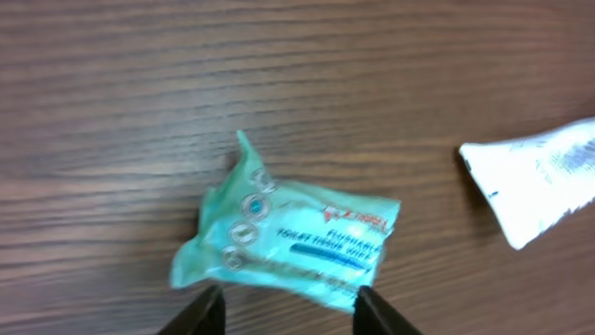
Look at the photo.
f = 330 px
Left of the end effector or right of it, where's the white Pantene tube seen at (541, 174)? right
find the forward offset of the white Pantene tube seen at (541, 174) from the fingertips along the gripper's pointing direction 14.9 centimetres
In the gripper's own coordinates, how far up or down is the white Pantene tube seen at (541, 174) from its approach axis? down: 2.2 centimetres
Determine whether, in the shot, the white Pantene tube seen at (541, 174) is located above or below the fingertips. above
